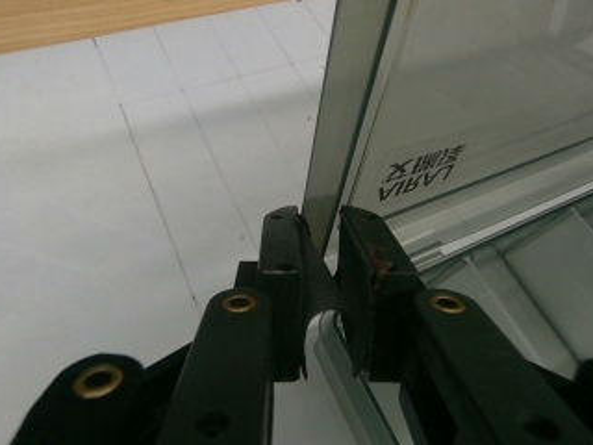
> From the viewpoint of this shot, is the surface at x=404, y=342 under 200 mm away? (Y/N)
Y
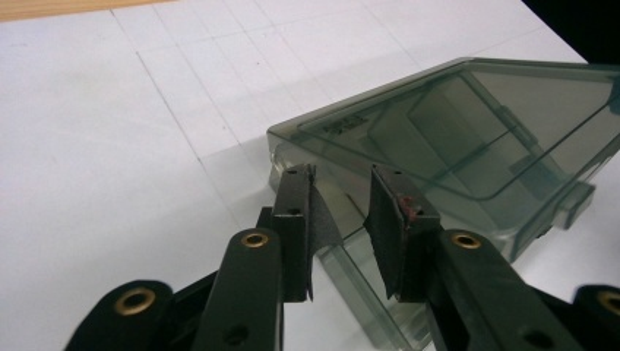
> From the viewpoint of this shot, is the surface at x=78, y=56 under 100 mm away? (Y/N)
N
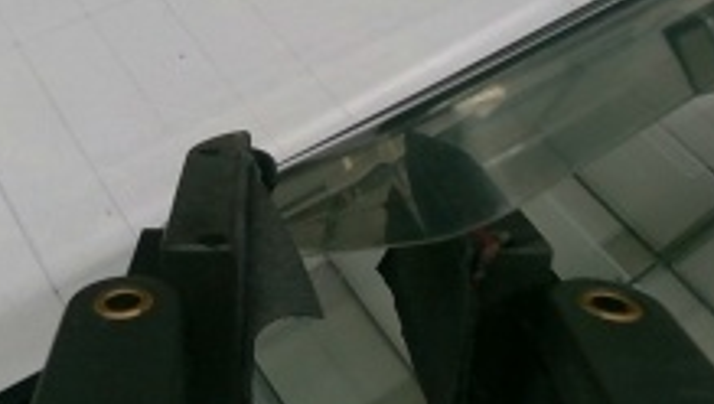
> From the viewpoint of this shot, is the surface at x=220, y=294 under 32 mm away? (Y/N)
N
